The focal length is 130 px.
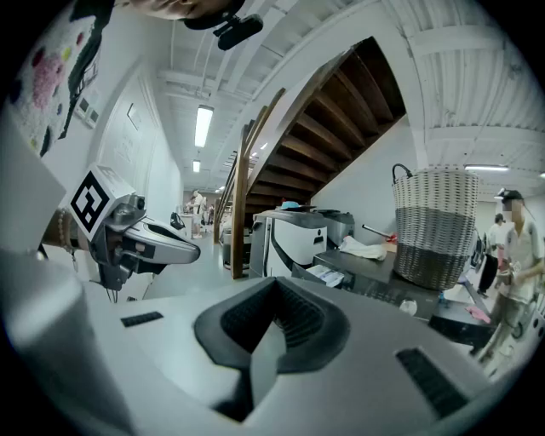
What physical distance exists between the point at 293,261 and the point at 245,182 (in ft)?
4.309

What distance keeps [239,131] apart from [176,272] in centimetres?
271.1

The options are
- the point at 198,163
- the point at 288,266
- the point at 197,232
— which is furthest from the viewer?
the point at 197,232

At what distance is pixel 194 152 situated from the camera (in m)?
3.026

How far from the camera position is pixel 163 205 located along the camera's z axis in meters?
2.384

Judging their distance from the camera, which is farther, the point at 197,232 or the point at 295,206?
the point at 197,232

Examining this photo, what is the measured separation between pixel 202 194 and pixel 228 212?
2255mm

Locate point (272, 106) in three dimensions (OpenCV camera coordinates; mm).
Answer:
(-53, -1206, 1186)

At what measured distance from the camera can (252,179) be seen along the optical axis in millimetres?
1659

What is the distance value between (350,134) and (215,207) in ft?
11.037

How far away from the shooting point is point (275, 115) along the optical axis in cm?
128.3

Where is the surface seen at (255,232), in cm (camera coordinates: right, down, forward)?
(-20.9, 19.2, 126.4)

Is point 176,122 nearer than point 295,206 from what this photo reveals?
No

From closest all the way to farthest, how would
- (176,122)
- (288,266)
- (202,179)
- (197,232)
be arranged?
(288,266)
(176,122)
(197,232)
(202,179)

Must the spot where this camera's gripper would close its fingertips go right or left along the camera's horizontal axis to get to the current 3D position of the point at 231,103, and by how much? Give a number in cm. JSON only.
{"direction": "left", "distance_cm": 67.5}

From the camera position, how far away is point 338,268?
54.1cm

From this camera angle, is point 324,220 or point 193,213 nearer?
point 324,220

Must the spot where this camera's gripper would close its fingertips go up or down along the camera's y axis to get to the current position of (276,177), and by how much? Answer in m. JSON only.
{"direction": "up", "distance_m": 0.575}

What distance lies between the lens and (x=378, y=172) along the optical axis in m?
1.489

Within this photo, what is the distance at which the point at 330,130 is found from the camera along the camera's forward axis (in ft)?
4.449

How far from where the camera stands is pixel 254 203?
6.897ft

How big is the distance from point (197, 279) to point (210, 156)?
10.555 feet

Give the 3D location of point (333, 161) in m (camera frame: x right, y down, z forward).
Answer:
(0.879, -0.815, 1.821)

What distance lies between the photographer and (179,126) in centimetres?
191.0

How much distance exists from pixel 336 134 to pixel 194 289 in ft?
8.924

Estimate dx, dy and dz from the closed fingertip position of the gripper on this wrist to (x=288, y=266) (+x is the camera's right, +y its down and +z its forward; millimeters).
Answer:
(96, 354, 846)

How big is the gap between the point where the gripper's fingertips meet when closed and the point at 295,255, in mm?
892
